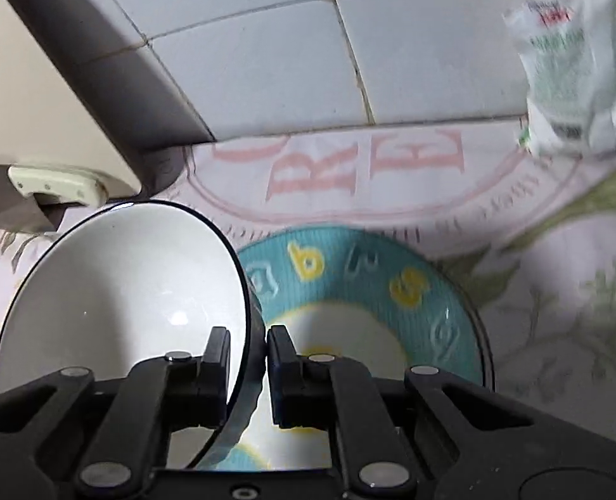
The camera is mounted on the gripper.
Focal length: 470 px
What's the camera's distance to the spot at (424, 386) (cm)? It's roughly 8.9 cm from the lens.
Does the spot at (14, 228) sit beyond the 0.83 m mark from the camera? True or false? false
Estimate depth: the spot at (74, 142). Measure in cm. 36.1 cm, roughly.
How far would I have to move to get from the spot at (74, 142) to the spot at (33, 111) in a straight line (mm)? I get 46 mm.
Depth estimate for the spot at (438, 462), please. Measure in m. Maybe 0.073 m.
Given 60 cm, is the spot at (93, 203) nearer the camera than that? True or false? true
